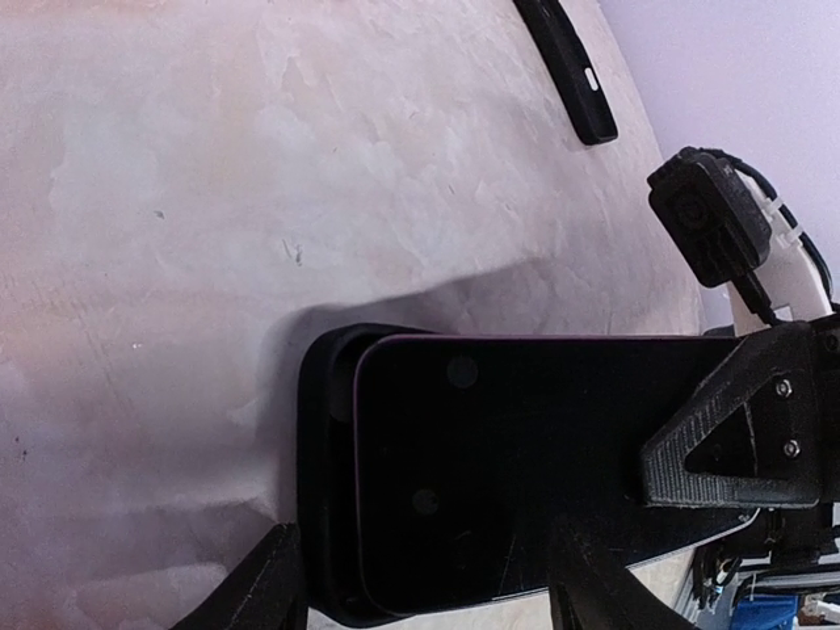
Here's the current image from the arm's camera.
Operator: aim check on the black phone case near 320,499, tolerance 0.5 inches
Yes or no?
Robot: No.
